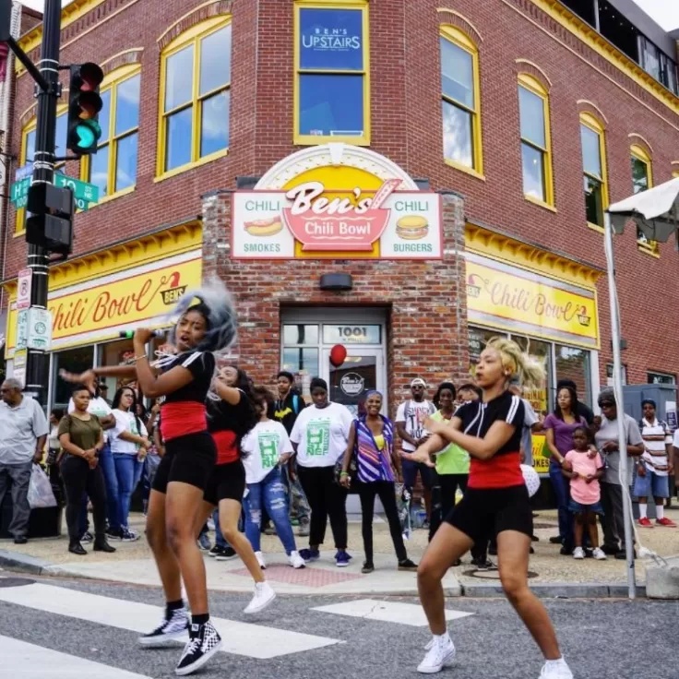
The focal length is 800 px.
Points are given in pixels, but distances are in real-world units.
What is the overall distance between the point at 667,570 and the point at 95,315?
11085 mm

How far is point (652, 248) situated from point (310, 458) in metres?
13.3

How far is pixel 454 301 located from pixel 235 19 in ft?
19.1

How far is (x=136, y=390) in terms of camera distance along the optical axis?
11781mm

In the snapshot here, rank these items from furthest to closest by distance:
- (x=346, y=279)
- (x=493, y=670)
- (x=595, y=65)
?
(x=595, y=65) → (x=346, y=279) → (x=493, y=670)

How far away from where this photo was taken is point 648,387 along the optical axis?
13406 millimetres

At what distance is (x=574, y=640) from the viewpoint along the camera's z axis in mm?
4824

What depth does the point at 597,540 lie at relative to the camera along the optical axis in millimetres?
8234

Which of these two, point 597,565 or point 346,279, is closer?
point 597,565

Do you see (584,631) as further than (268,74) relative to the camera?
No

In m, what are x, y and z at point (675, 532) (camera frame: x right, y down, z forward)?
(4.37, 2.51, 10.32)

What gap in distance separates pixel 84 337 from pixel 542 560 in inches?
385

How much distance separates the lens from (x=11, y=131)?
1755 cm

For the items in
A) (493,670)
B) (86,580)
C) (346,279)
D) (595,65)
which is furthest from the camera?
(595,65)

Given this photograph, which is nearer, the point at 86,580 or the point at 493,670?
the point at 493,670

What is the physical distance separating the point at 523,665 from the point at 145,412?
8600 millimetres

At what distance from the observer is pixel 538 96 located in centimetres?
1522

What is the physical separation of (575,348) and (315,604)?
34.3ft

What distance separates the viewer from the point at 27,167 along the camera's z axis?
998 centimetres

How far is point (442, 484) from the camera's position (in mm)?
7863

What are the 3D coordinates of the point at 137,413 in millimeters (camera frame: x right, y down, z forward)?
(-2571, 947, 10141)

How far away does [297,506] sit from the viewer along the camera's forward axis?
10117mm

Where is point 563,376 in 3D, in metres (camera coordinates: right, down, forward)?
(4.15, 0.69, 14.73)
